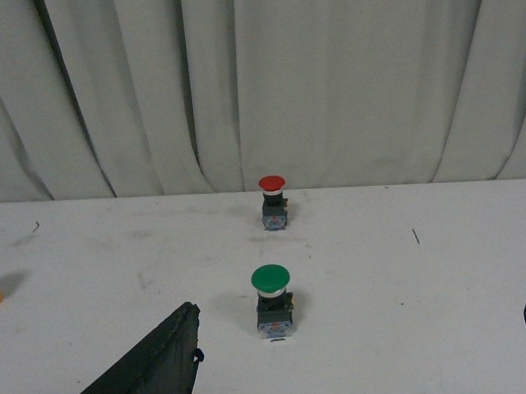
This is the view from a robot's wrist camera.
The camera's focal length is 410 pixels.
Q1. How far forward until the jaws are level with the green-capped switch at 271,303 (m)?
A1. 0.231 m.

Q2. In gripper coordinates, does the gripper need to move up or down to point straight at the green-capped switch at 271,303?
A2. Down.

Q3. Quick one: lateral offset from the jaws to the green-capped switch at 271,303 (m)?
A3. 0.052 m left.

